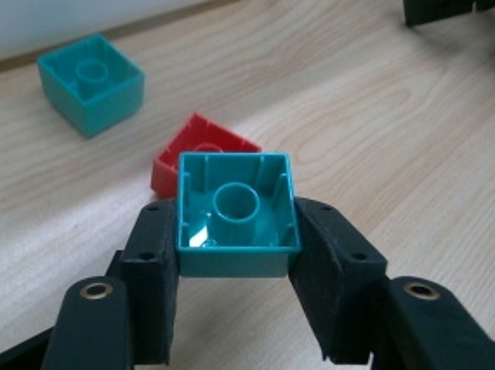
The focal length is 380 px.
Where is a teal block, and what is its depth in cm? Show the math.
Location: (91, 79)
Edge pixels: (57, 49), (126, 117)
Span in the image = sqrt((126 - 57)^2 + (117 - 49)^2) = 97 px
Real span ≈ 3.9 cm
Distance from the camera = focal length * real span / span in the image = 380 * 3.9 / 97 = 15.3 cm
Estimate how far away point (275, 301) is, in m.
0.143
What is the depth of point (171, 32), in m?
0.214
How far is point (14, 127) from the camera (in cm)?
16.1
